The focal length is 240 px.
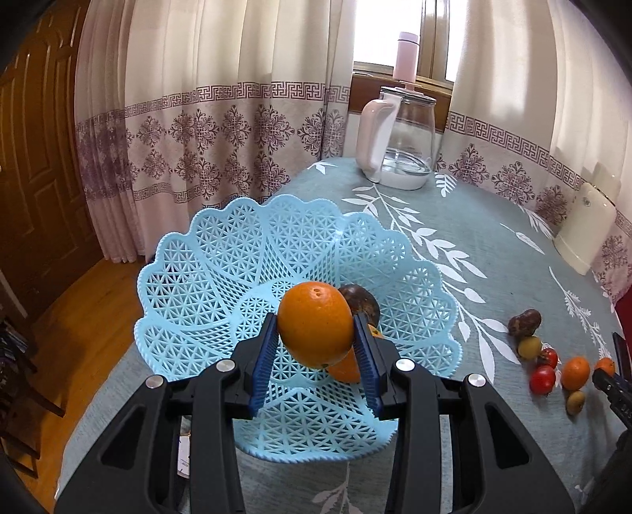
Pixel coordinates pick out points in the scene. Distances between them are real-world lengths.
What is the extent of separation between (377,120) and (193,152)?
77.6 cm

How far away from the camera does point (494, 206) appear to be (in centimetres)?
42.1

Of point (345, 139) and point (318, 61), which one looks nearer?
point (318, 61)

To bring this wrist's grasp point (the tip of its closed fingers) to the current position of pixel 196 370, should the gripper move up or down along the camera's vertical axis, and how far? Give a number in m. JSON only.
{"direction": "down", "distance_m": 0.029}

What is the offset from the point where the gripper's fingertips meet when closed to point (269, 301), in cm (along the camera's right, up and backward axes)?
(-3.6, 0.0, -6.8)

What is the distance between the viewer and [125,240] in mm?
1103

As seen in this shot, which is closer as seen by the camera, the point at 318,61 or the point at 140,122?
the point at 318,61

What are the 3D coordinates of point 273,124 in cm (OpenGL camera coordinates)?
(-11.2, 38.0, -60.6)

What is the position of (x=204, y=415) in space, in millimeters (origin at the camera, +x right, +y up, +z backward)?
(-30, -43, -52)

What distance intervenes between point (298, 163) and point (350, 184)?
304 millimetres

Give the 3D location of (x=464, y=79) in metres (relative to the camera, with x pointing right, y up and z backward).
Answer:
(0.355, 0.424, -0.370)

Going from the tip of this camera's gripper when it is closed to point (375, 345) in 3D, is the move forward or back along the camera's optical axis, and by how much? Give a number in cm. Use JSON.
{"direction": "back", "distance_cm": 4.1}

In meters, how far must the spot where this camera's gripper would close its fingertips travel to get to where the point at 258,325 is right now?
0.065

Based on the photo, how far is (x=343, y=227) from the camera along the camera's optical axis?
0.778 ft

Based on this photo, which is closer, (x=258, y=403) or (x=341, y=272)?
(x=258, y=403)

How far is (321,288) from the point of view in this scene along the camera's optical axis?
115 mm

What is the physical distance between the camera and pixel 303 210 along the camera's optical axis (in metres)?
0.237

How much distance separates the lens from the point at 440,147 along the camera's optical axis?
51.9 centimetres

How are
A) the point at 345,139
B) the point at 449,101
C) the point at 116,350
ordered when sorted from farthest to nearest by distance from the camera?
the point at 116,350
the point at 345,139
the point at 449,101

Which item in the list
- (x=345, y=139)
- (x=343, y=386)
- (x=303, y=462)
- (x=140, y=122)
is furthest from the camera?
(x=140, y=122)

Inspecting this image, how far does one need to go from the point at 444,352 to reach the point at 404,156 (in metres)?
0.429

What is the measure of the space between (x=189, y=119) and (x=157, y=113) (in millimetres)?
220

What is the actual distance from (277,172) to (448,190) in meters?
0.477

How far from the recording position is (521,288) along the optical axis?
0.789 feet

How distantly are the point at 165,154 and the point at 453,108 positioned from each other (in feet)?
3.335

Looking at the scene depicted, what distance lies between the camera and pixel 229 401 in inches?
2.44

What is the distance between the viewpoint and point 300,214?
23.7 cm
